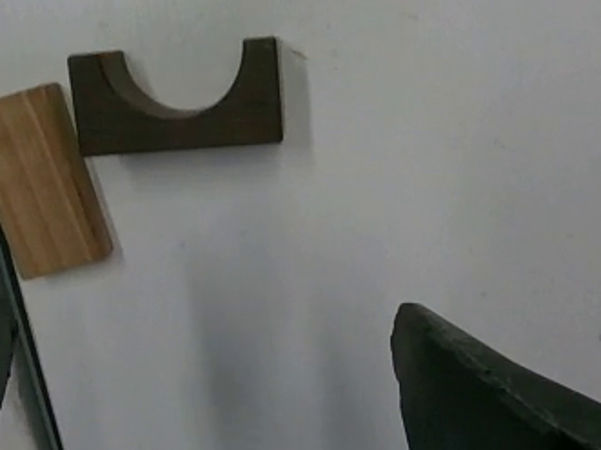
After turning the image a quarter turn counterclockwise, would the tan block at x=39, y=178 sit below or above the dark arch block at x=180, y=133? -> below
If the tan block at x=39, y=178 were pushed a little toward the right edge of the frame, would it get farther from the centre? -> no
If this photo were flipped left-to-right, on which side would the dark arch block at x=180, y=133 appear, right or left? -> right
